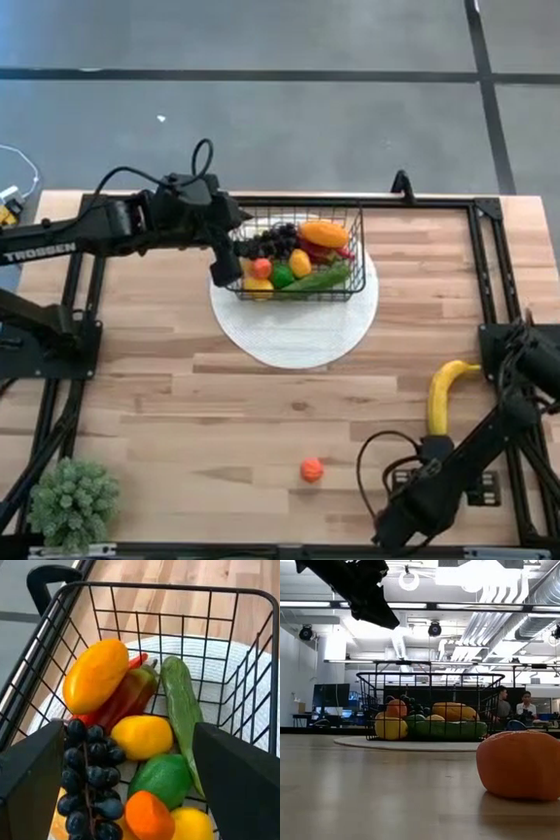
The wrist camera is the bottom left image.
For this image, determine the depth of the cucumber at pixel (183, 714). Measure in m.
0.330 meters

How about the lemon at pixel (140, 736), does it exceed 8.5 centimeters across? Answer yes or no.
no

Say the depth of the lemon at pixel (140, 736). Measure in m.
0.313 meters

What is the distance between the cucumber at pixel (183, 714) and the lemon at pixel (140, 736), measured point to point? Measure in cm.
5.3 centimeters

